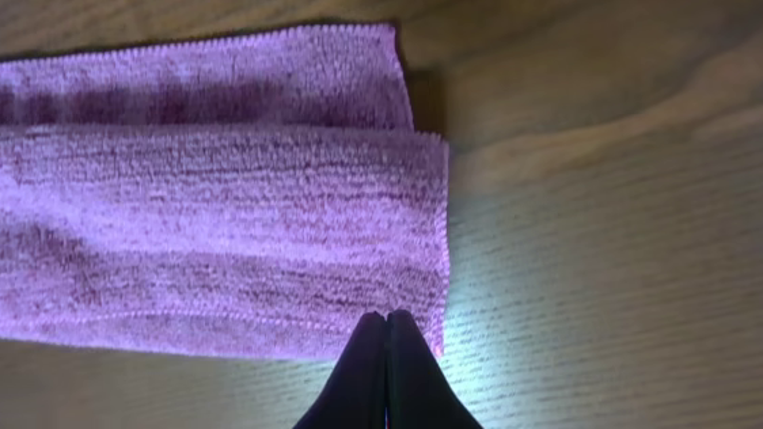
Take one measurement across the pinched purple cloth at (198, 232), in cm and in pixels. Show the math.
Actual size: about 12.5 cm
Endpoints: (196, 42), (200, 353)
Size in pixels = sqrt((200 - 196)^2 + (353 - 42)^2) = 311 px
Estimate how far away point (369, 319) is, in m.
0.088
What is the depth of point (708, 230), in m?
0.149
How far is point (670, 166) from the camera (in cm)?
14.5
